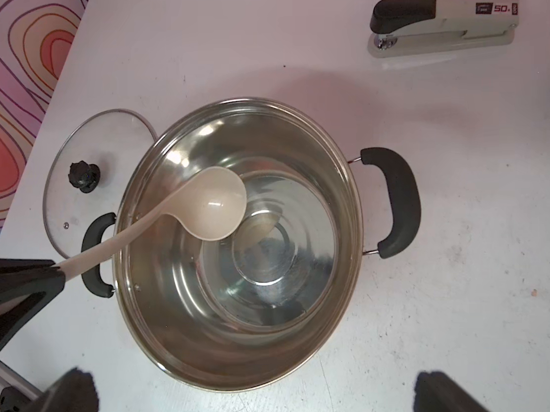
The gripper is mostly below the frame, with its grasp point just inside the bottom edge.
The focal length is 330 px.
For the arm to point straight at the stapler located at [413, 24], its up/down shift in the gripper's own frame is 88 millimeters up.
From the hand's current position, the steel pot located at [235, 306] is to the left.
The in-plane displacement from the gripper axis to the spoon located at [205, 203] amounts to 66 millimeters left and 84 millimeters down.
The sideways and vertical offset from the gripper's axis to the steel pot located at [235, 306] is 34 millimeters left and 208 millimeters down.
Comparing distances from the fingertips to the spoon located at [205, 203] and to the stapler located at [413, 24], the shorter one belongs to the spoon.
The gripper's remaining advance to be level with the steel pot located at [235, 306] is 256 millimeters.
